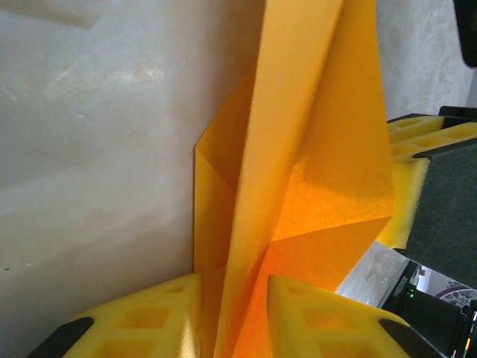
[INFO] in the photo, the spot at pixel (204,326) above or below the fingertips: below
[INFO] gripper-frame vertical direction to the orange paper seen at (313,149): up
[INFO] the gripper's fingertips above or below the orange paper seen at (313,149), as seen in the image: below
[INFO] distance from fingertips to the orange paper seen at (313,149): 5.1cm
